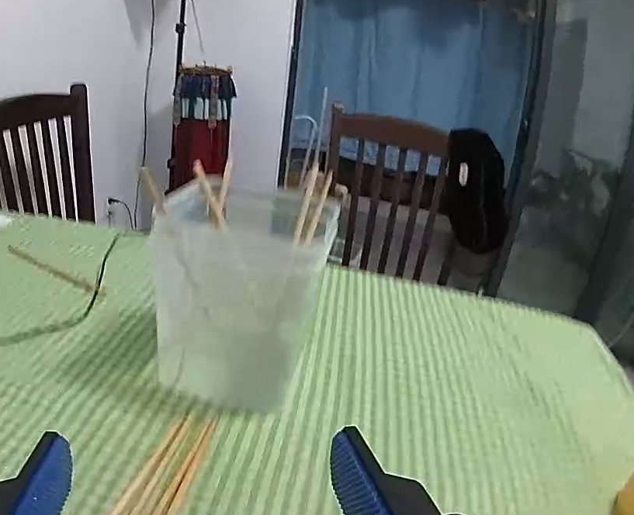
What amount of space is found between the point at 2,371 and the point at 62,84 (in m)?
1.212

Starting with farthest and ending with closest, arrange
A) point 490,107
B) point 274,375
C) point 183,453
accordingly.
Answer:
point 490,107, point 274,375, point 183,453

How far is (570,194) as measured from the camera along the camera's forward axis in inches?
84.36

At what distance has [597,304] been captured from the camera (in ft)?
7.428

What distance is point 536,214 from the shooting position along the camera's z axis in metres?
2.230

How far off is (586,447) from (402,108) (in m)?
2.977

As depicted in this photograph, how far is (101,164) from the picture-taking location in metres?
1.625

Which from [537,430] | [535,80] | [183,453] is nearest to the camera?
[183,453]

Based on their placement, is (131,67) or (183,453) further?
(131,67)

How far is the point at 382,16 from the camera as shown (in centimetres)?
290.4

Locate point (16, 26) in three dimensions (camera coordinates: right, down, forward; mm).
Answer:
(-753, -659, 993)

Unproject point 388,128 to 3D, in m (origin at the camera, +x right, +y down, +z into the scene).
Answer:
(0.192, -0.329, 1.191)

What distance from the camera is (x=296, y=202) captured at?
1.603 feet

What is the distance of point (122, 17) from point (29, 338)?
5.164ft

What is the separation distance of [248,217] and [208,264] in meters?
0.130

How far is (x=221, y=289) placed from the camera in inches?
15.15

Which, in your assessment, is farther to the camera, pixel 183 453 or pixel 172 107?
pixel 172 107

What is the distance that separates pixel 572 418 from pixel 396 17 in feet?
9.800

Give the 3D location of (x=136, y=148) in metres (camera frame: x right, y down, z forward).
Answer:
(-0.743, -0.477, 1.887)

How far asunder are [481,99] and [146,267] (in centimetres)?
295.6

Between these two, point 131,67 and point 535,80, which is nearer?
point 131,67

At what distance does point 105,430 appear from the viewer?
0.363 m

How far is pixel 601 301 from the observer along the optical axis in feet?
7.405
